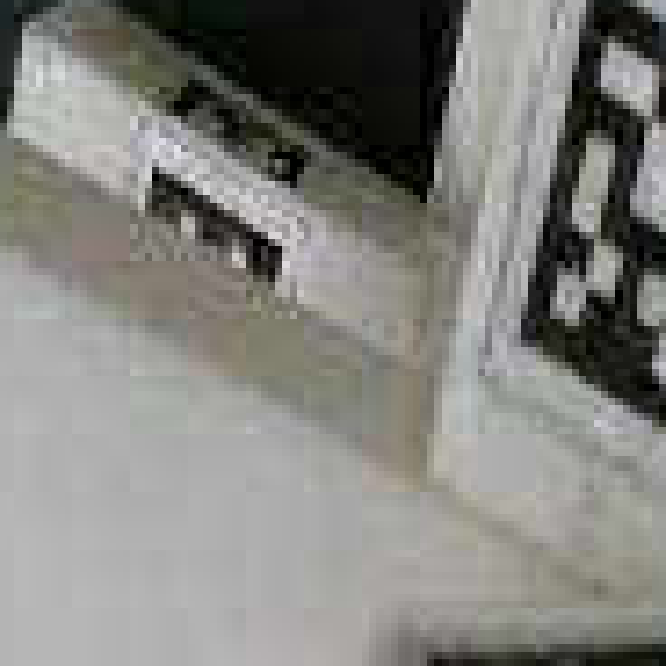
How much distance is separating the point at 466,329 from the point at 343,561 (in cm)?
1.6

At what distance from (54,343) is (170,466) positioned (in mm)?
11

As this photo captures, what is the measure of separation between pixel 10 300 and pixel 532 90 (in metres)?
0.046

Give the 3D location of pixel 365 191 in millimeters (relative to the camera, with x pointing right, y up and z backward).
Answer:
(5, 13, -189)

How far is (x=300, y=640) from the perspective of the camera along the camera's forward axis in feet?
0.341

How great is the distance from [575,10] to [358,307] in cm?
7.6

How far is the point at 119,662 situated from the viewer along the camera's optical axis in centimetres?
10.5

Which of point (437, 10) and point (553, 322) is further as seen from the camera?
point (437, 10)

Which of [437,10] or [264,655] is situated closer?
[264,655]

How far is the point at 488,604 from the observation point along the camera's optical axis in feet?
0.337

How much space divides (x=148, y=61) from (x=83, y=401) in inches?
3.44

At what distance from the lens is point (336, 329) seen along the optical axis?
12.2cm

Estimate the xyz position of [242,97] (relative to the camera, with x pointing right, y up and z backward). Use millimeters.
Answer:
(-15, 22, -197)

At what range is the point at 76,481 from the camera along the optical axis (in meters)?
0.104

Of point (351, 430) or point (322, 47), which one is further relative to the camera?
point (322, 47)

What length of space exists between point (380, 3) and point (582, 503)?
0.344 ft

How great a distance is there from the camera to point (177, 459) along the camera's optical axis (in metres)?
0.103

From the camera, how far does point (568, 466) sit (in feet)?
0.335

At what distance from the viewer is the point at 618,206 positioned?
0.327ft

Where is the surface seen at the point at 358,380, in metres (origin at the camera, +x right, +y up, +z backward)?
(0.003, -0.003, -0.115)

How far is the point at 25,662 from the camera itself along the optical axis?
0.106 meters
